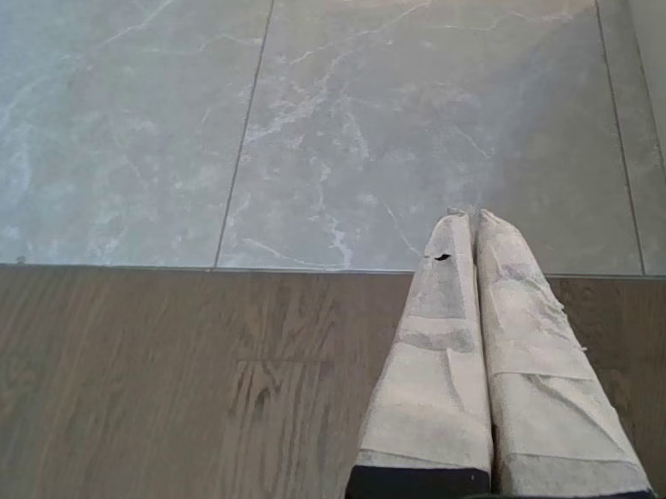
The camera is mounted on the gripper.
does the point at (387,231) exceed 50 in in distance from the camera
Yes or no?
No
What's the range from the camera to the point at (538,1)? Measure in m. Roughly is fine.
1.02 m
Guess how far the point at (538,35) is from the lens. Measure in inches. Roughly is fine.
39 in
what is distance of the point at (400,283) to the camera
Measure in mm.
780 mm
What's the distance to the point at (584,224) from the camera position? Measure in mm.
788 mm
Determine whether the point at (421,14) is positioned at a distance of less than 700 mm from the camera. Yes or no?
No
